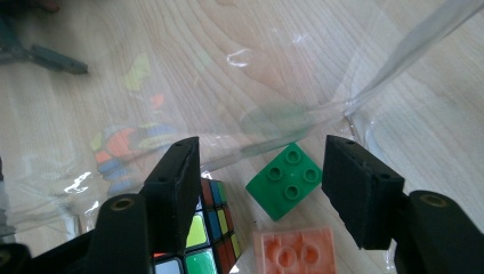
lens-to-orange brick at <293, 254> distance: 15.1 centimeters
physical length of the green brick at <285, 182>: 4.5 centimeters
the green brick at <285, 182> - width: 3.1 centimeters
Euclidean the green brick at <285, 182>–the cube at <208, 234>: 6.1 centimeters
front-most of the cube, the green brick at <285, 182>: the cube
